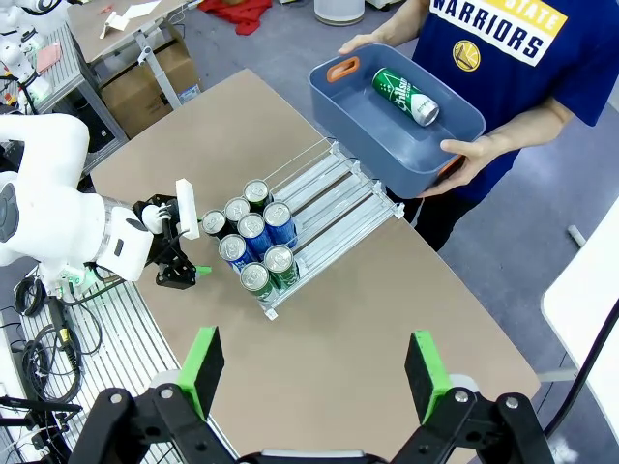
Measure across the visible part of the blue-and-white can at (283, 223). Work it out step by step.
True size ≈ 5.1 cm
Edges: (267, 229), (293, 221)
Size in the image = √((293 - 267)² + (229 - 221)²) = 27 px
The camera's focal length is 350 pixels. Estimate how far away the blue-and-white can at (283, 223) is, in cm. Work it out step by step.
Depth = focal length × true size / size in the image = 350 × 5.1 / 27 = 66.1 cm
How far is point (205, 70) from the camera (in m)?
2.238
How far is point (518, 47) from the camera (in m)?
0.467
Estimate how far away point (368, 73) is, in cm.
66.5
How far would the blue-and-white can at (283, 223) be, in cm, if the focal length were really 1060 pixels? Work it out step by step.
Depth = focal length × true size / size in the image = 1060 × 5.1 / 27 = 200.2 cm
